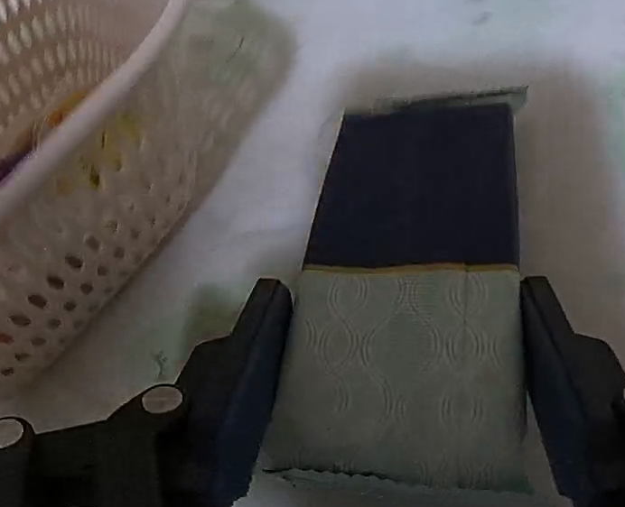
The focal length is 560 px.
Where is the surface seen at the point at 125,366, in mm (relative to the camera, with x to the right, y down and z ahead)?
(-56, 35, 156)

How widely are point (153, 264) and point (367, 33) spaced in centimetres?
12.0

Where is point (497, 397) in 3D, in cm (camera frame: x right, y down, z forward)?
(3.5, 2.9, 10.1)

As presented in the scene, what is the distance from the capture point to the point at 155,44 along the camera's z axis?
110 mm

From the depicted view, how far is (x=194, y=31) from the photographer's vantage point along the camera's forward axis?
9.52 inches

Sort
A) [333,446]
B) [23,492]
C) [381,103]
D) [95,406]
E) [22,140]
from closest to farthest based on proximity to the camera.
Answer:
[23,492] < [333,446] < [95,406] < [381,103] < [22,140]

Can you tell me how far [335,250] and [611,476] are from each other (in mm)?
79

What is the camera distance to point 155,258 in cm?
17.4

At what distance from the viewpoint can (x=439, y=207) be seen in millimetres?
126

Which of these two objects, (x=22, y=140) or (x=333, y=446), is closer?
(x=333, y=446)

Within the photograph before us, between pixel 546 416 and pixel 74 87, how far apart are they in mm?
208

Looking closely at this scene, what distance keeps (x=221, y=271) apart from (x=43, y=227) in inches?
2.42

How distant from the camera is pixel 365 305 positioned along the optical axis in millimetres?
116

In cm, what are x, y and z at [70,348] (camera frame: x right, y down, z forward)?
(-7.7, 3.3, 16.4)

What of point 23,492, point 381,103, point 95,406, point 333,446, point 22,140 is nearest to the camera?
point 23,492

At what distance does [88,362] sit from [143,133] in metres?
0.077

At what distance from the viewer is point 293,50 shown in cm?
21.2

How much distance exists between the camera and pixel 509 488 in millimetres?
95

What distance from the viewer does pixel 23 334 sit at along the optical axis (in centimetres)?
13.1

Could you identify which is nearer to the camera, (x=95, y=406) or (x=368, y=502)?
(x=368, y=502)

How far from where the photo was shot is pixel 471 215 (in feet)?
0.400

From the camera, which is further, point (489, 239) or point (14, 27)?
point (14, 27)

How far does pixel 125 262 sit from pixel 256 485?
71mm
